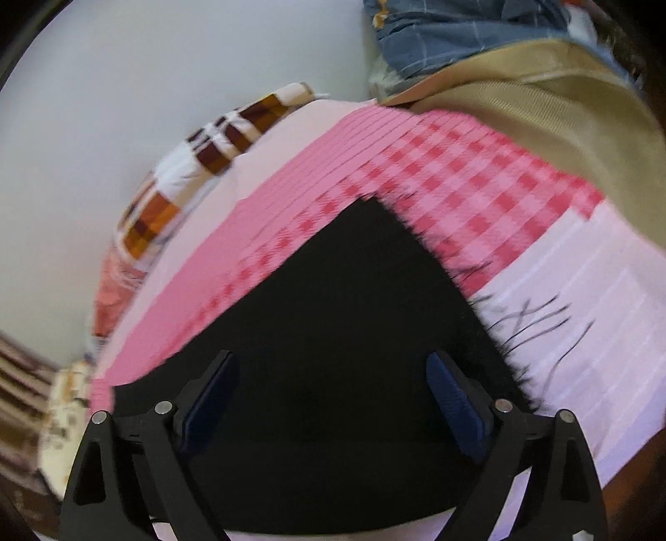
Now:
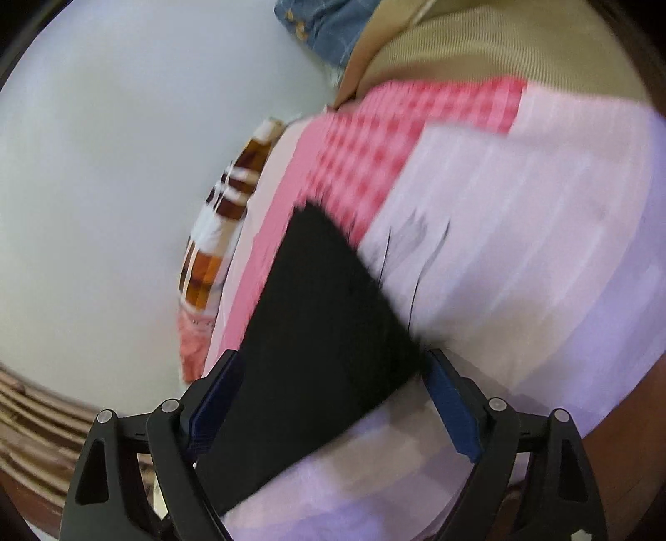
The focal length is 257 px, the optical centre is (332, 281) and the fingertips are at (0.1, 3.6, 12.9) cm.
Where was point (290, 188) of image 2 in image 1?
[322, 168]
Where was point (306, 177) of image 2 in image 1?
[360, 165]
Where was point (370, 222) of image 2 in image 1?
[492, 272]
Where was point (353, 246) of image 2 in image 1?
[464, 291]
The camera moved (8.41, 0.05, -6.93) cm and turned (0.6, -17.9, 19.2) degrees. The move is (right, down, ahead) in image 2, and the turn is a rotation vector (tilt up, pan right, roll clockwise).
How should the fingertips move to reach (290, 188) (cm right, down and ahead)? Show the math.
Same point in image 1: (322, 168)
Lens distortion: small
Corrected for the turn = (322, 168) rotated by (-0.6, 17.9, -19.2) degrees = (365, 166)
Shift in x = 365 − 290 = 75 px
Pixels from centre = 365 − 332 = 33 px
Depth = (focal length × move right − pixels from centre × move ahead) ÷ shift = (257 × 8.41 − 33 × (-6.93)) ÷ 75 = (2161.37 − (-228.69)) ÷ 75 = 2390.06 ÷ 75 = 31.9 cm
Right of the camera ≈ -5.5 cm
Down from the camera ≈ -12.2 cm
Offset = (right, down, depth) − fingertips = (-5.5, -12.2, 31.9) − (0.1, 3.6, 12.9) = (-5.6, -15.8, 19.0) cm
Would the fingertips close on that exact spot? no
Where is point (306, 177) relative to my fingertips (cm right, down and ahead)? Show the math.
Same point in image 1: (360, 165)
Lens distortion: small
Corrected for the turn = (360, 165) rotated by (-0.6, 17.9, -19.2) degrees = (401, 144)
Shift in x = 401 − 306 = 95 px
Pixels from centre = 401 − 332 = 69 px
Depth = (focal length × move right − pixels from centre × move ahead) ÷ shift = (257 × 8.41 − 69 × (-6.93)) ÷ 95 = (2161.37 − (-478.17)) ÷ 95 = 2639.54 ÷ 95 = 27.8 cm
Right of the camera ≈ -2.9 cm
Down from the camera ≈ -12.0 cm
Offset = (right, down, depth) − fingertips = (-2.9, -12.0, 27.8) − (0.1, 3.6, 12.9) = (-3.0, -15.6, 14.9) cm
Would the fingertips close on that exact spot? no
